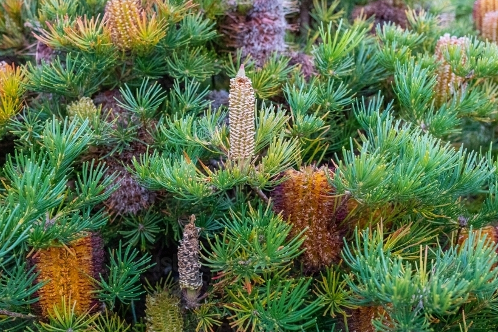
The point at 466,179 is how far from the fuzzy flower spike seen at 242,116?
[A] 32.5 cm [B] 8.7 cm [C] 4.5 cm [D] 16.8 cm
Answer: [A]
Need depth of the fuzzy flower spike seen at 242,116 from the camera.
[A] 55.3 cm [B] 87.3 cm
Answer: [B]
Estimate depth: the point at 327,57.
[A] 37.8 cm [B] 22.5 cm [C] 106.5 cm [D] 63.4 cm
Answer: [C]
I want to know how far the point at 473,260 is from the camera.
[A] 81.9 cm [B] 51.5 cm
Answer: [A]
